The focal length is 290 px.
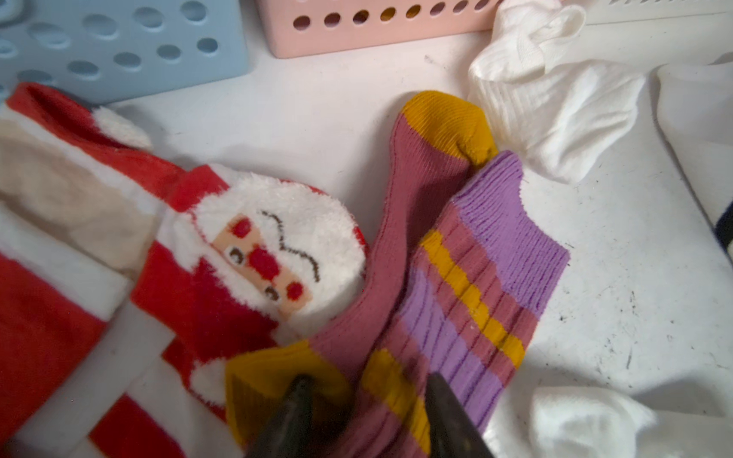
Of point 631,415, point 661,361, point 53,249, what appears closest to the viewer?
point 53,249

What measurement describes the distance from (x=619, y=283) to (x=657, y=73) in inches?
6.25

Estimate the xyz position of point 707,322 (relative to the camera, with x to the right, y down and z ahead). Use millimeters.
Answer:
(199, 51, 170)

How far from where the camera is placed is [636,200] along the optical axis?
18.1 cm

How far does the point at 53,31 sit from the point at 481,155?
0.17 metres

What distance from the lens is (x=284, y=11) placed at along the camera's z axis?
124mm

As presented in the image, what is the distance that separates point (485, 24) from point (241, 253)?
19.2 cm

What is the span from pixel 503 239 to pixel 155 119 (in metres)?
0.17

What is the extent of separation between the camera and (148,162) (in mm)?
115

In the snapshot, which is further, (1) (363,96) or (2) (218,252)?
(1) (363,96)

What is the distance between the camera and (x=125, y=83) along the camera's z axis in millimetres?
118

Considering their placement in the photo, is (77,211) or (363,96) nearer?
(77,211)

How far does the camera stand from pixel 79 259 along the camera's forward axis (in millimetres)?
105

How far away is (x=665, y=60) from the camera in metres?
0.22

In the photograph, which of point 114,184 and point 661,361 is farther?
point 661,361

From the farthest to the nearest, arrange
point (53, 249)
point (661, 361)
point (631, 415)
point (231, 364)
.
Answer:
point (661, 361)
point (631, 415)
point (53, 249)
point (231, 364)

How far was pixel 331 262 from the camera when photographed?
0.09m

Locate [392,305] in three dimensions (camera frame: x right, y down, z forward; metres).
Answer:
(0.009, 0.024, 0.098)

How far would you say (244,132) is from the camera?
0.457 feet

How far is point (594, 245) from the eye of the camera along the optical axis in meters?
0.17

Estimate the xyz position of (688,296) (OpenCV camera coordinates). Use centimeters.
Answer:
(19.0, 3.7, 17.1)
